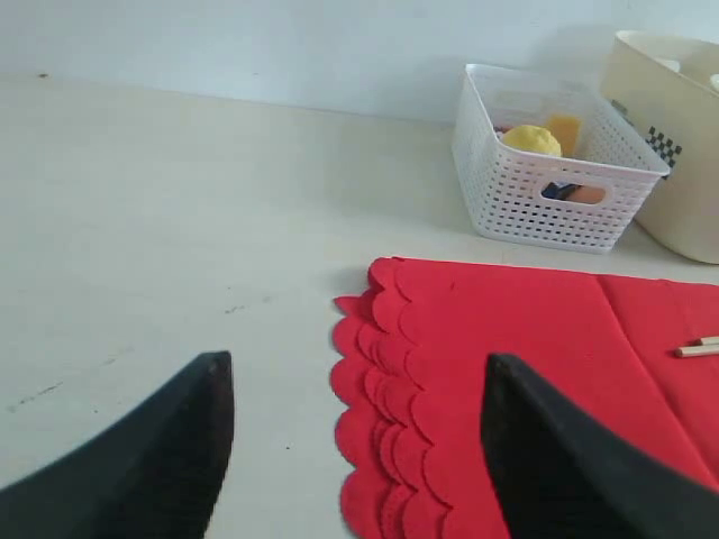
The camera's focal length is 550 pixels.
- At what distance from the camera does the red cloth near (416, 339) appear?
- Roughly 36.8cm
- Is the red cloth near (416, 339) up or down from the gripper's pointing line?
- Down
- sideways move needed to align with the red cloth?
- 3.7cm to the right
